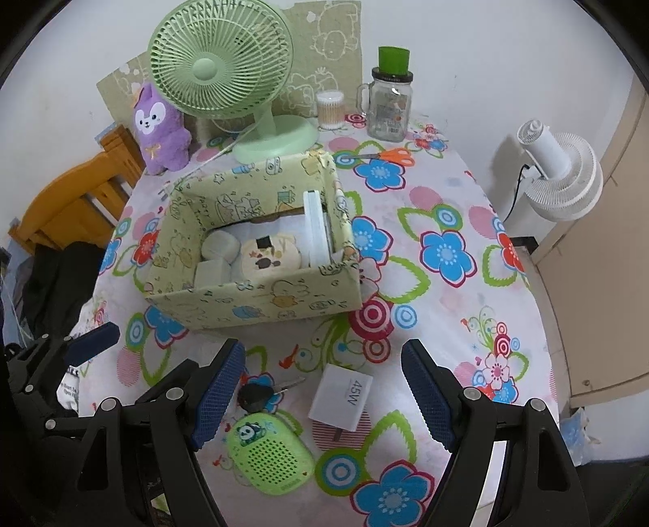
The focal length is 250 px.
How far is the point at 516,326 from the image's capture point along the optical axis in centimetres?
23.9

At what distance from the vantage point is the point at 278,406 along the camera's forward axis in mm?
229

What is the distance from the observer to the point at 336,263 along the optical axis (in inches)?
7.23

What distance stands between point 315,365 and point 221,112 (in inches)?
14.65

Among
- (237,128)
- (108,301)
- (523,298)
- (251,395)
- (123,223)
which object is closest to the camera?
(251,395)

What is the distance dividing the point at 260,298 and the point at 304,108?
0.481 m

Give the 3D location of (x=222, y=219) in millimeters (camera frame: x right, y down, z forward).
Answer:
(-133, -77, 308)

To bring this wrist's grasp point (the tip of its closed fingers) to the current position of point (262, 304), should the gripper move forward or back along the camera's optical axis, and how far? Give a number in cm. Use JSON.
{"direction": "forward", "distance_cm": 8.1}

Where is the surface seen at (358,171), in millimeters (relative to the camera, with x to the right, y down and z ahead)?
(58, -172, 378)

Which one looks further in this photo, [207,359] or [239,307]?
[207,359]

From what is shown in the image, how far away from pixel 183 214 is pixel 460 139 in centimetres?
69.4

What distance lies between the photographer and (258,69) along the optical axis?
222 millimetres

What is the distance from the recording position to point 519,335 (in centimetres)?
23.3

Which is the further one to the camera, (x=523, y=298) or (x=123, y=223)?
(x=123, y=223)

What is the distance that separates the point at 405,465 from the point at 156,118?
676 millimetres

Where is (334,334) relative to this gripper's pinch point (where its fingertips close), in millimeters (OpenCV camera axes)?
(11, 24, 131)

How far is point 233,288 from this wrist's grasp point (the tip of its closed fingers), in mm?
94

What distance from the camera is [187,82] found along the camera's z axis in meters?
0.219

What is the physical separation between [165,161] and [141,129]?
100 millimetres

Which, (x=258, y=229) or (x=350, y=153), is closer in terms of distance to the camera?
(x=258, y=229)

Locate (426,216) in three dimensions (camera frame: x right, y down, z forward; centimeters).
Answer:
(14.6, -8.6, 32.4)

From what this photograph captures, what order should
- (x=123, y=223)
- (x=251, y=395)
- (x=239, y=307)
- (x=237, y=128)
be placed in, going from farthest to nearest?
(x=237, y=128)
(x=123, y=223)
(x=251, y=395)
(x=239, y=307)

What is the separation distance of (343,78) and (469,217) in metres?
0.388

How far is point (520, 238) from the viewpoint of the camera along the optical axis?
3.429ft

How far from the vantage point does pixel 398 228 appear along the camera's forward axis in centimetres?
31.8

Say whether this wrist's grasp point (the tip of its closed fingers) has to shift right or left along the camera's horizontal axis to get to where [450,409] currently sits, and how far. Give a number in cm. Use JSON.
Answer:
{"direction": "right", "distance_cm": 4.0}

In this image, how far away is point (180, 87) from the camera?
0.223 meters
